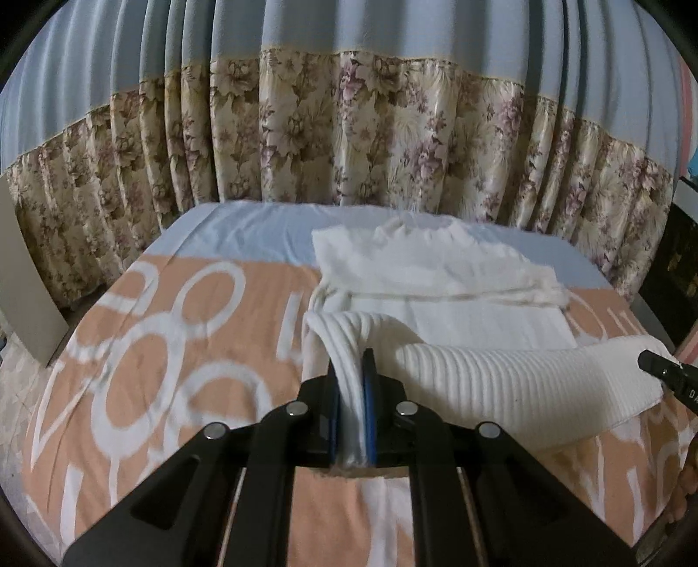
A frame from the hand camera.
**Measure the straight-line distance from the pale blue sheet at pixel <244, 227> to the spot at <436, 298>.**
0.362m

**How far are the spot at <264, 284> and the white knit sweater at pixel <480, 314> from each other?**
0.290m

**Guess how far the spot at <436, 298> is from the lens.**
0.344m

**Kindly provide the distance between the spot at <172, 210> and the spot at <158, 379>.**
0.754m

